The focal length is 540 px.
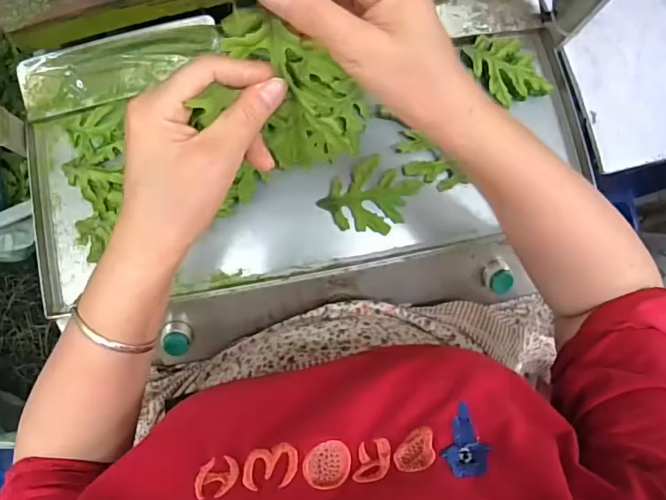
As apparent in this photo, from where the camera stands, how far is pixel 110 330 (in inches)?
11.20

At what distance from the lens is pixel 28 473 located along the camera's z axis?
0.924 ft

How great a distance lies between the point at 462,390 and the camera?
28.3 cm

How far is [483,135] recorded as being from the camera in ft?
0.867

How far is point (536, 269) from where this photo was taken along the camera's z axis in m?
0.339

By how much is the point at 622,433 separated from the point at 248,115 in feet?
0.827

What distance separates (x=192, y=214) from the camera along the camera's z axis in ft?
0.841

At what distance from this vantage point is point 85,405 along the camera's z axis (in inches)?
11.49

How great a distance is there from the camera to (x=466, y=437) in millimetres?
259

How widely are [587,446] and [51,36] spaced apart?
1.556 feet

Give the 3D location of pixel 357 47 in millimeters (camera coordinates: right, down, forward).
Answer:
(14, -93, 240)

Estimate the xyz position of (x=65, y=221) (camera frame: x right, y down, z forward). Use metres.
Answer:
(-0.242, -0.024, 0.452)

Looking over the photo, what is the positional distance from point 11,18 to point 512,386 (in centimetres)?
44.2

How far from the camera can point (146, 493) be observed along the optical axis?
0.786ft

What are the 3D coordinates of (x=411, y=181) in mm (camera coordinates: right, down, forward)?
(70, -59, 476)
